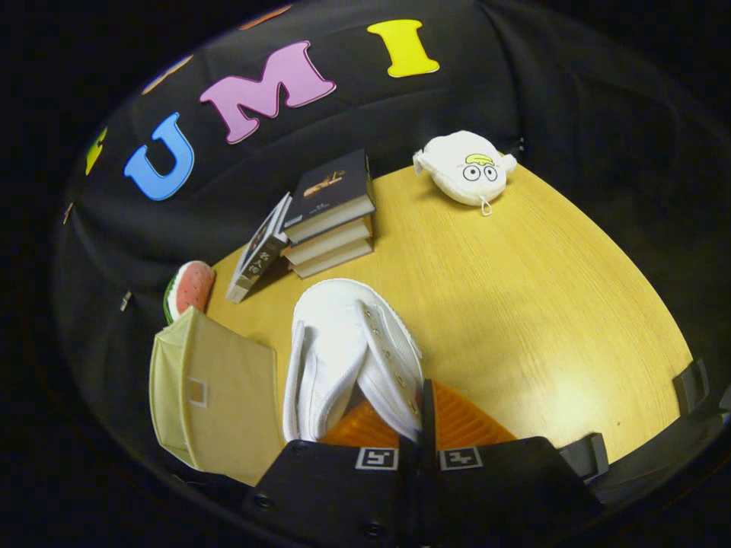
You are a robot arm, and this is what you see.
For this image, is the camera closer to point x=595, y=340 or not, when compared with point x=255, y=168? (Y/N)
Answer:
Y
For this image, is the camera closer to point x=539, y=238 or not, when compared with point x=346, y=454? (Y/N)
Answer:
N
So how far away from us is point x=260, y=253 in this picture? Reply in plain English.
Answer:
It's about 45.1 cm away.
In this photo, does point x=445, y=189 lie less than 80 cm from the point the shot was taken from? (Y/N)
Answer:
Y
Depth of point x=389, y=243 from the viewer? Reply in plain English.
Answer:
Its depth is about 45.0 cm.
